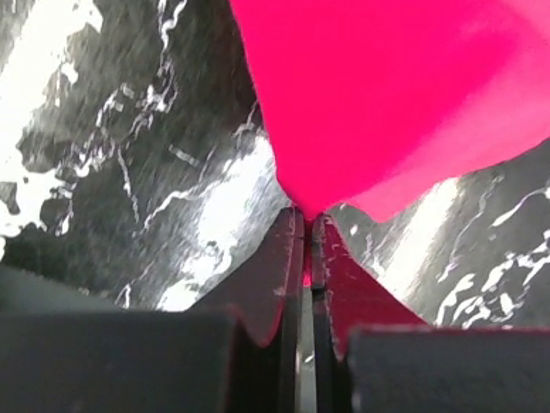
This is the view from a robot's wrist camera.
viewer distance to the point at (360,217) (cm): 29.0
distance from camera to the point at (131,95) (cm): 25.3
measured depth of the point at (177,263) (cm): 28.0
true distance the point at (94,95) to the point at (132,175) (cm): 4.0
